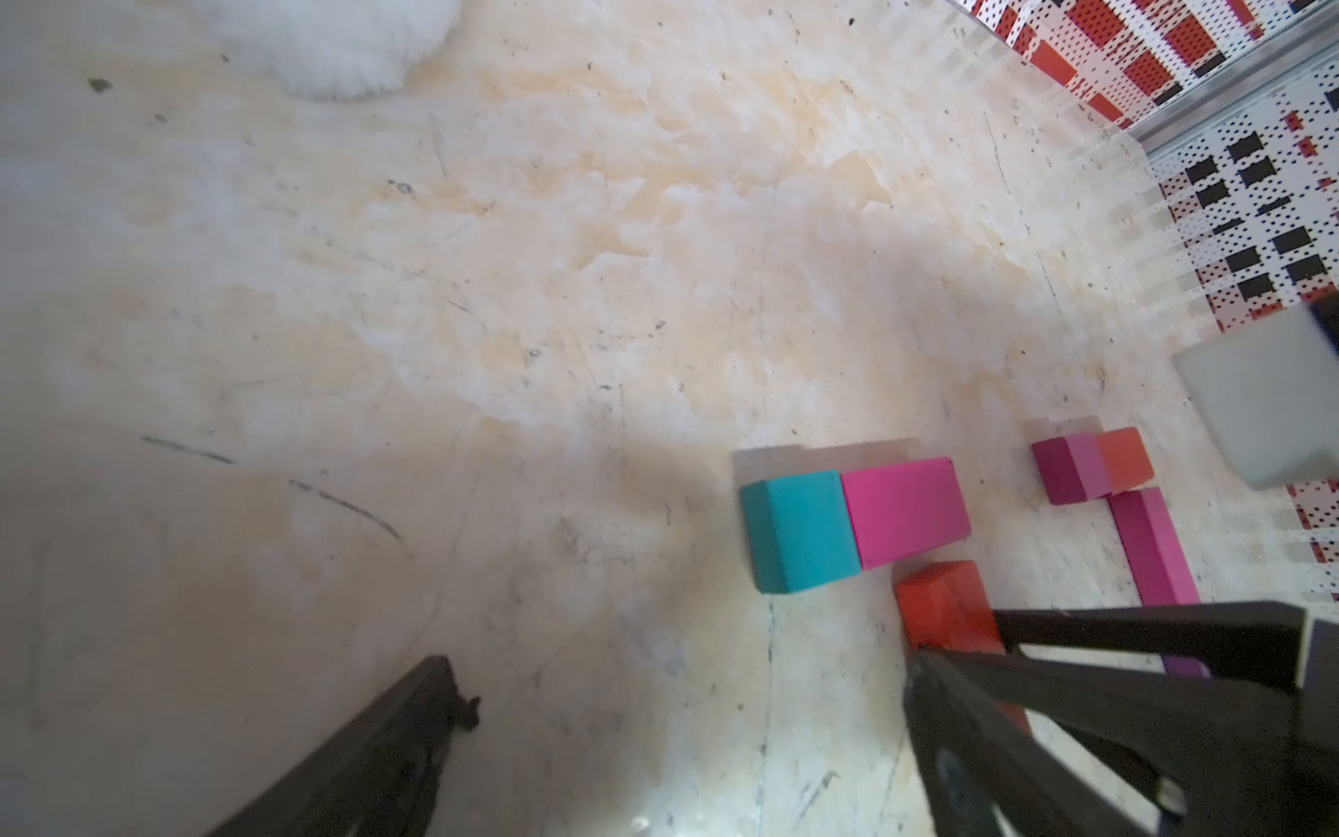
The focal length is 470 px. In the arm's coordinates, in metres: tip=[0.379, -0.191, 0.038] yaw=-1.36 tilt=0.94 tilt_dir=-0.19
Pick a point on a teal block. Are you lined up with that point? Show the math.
Teal block: at (797, 518)
Going straight down, the gripper lands at: (626, 666)
Gap right in the image: about 0.045 m
Gap up in the image: about 0.034 m
Image right, in the arm's axes = (cos(yaw), sin(yaw)) = (cos(-1.36), sin(-1.36)) = (0.209, -0.978)
Image up, in the arm's axes = (-sin(yaw), cos(yaw)) = (0.978, 0.209)
Move = gap right * image right + gap up * image up = 0.045 * (0.209, -0.978) + 0.034 * (0.978, 0.209) = (0.043, -0.037) m
Goal = tip + move = (0.379, -0.191) + (0.043, -0.037) = (0.422, -0.228) m
Length of the move = sqrt(0.043^2 + (-0.037)^2) = 0.057 m
Lined up (within 0.02 m)? 0.057 >= 0.02, so no
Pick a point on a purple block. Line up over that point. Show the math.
Purple block: at (1076, 478)
Going straight down, the gripper lands at: (626, 666)
Gap right in the image: about 0.219 m
Gap up in the image: about 0.066 m
Image right, in the arm's axes = (cos(yaw), sin(yaw)) = (cos(-1.36), sin(-1.36)) = (0.209, -0.978)
Image up, in the arm's axes = (-sin(yaw), cos(yaw)) = (0.978, 0.209)
Move = gap right * image right + gap up * image up = 0.219 * (0.209, -0.978) + 0.066 * (0.978, 0.209) = (0.110, -0.200) m
Goal = tip + move = (0.379, -0.191) + (0.110, -0.200) = (0.489, -0.391) m
Length of the move = sqrt(0.110^2 + (-0.200)^2) = 0.228 m
Lined up to begin with (within 0.02 m)? 0.228 >= 0.02, so no
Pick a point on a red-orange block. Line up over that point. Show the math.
Red-orange block: at (1123, 451)
Going straight down, the gripper lands at: (626, 666)
Gap right in the image: about 0.273 m
Gap up in the image: about 0.085 m
Image right, in the arm's axes = (cos(yaw), sin(yaw)) = (cos(-1.36), sin(-1.36)) = (0.209, -0.978)
Image up, in the arm's axes = (-sin(yaw), cos(yaw)) = (0.978, 0.209)
Move = gap right * image right + gap up * image up = 0.273 * (0.209, -0.978) + 0.085 * (0.978, 0.209) = (0.140, -0.249) m
Goal = tip + move = (0.379, -0.191) + (0.140, -0.249) = (0.519, -0.440) m
Length of the move = sqrt(0.140^2 + (-0.249)^2) = 0.286 m
Lined up to begin with (within 0.02 m)? 0.286 >= 0.02, so no
